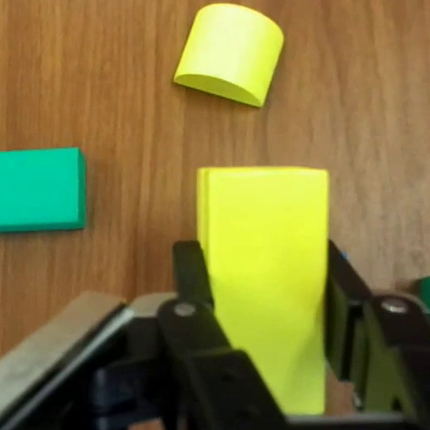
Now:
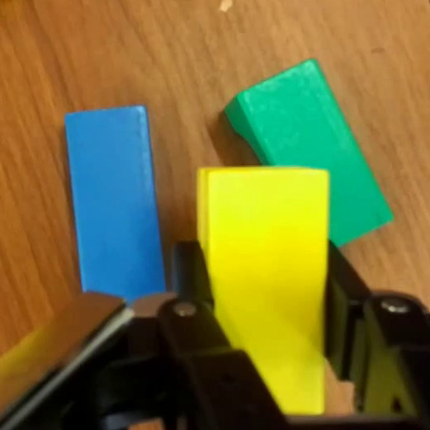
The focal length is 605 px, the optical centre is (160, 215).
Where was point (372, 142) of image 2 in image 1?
out of view
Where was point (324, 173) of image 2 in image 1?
moved
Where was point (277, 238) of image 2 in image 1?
moved
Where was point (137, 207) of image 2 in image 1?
hidden
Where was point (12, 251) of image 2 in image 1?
hidden
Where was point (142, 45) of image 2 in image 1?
[356, 195]
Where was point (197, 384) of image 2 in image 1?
on the gripper
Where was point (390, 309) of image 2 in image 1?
on the gripper
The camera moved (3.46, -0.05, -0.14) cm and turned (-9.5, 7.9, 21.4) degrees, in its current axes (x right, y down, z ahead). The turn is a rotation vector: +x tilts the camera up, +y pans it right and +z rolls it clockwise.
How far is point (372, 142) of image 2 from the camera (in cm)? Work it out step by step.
In image 1: out of view, so can't triangulate
Depth by eye ≈ 23.1 cm
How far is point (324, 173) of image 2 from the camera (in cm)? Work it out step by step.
In image 1: it moved, so can't triangulate
Depth by eye ≈ 15.3 cm
